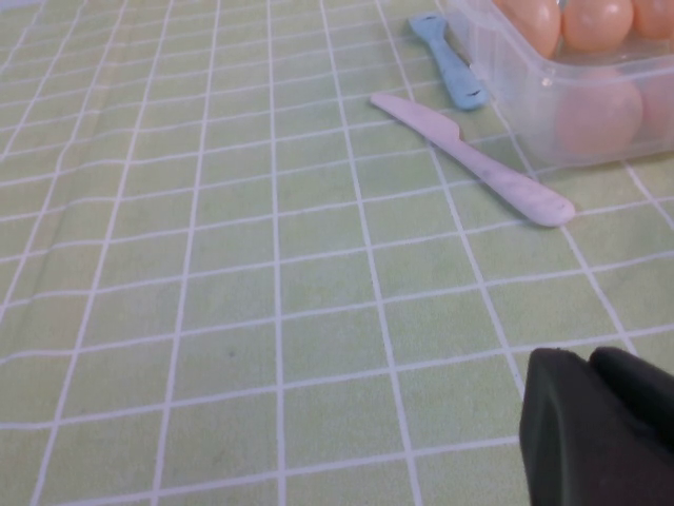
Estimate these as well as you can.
1. camera to the spot at pixel (630,45) distance pls
Measure in inches. Leave out the unit.
16.7
2. Is the spot at pixel (94,368) or the light-blue utensil the nearer one?
spot at pixel (94,368)
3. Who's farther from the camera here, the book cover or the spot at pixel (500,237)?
Not in this picture
4. Camera distance of the spot at pixel (58,133), in inches? Leave out the unit.
19.3
